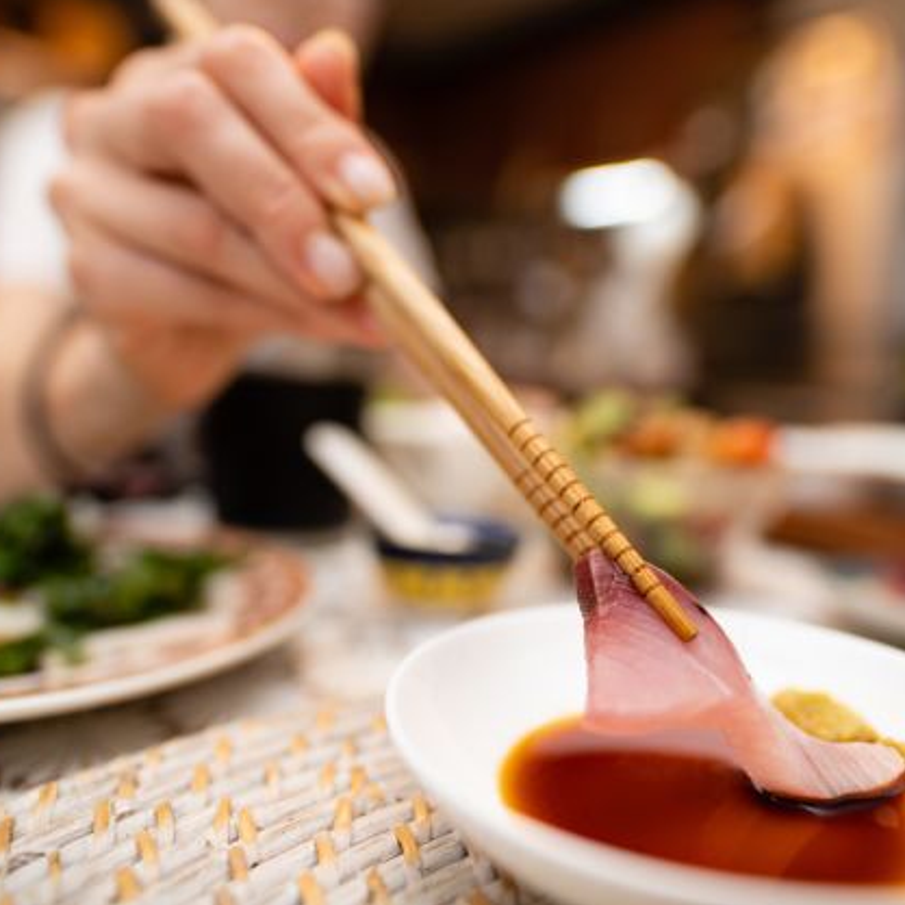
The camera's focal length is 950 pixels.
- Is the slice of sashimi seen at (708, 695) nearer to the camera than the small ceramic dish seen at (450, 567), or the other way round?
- the slice of sashimi
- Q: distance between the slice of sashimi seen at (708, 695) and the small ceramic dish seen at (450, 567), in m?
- 0.147 m
